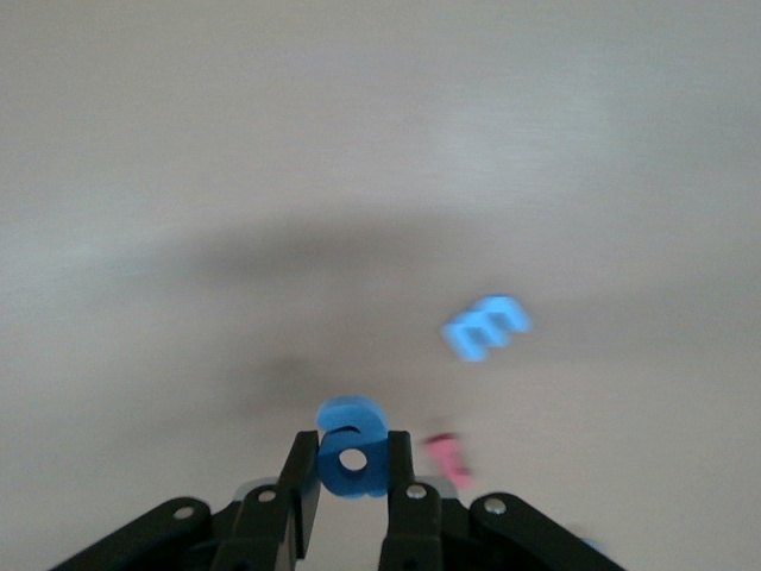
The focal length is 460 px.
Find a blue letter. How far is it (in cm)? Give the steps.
Position in the image: (353, 446)
Edges: (353, 396), (353, 497)
Size in the image = 497 - 396 = 101 px
True size: about 3.3 cm
Depth = focal length * true size / size in the image = 460 * 3.3 / 101 = 15.0 cm
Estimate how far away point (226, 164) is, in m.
0.238
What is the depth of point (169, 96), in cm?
23.3
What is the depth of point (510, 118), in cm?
22.7
